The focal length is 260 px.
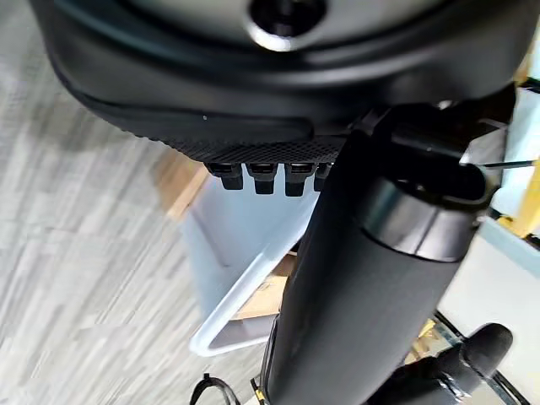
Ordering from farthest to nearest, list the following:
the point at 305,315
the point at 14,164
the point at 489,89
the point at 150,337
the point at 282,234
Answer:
the point at 150,337, the point at 14,164, the point at 282,234, the point at 305,315, the point at 489,89

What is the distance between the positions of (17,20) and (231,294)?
57.3cm

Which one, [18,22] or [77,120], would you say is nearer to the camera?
[18,22]

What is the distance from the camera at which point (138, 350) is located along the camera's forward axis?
116.4cm

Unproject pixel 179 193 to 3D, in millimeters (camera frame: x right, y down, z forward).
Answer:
(-237, -43, 583)

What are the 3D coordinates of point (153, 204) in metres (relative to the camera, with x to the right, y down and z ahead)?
(-0.377, -0.022, 0.746)

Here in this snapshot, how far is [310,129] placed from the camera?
60 millimetres

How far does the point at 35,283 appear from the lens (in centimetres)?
72.2

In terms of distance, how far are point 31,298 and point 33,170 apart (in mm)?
446

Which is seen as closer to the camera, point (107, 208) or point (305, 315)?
point (305, 315)

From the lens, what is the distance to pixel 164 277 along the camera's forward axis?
3.126 ft

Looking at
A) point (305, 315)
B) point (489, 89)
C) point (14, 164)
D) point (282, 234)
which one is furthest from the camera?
point (14, 164)

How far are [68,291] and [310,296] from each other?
1013mm

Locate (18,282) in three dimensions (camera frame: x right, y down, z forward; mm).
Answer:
(-731, 193, 696)

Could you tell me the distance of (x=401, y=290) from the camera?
6.3cm

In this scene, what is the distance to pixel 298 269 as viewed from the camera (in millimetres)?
80

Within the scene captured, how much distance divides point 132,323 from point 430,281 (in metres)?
1.234

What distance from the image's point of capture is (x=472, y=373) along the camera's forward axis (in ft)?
0.609

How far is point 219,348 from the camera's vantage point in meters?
0.467

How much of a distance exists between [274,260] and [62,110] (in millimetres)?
532

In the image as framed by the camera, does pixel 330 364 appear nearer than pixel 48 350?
Yes

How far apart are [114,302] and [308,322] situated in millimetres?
1076

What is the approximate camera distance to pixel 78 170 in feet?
1.953
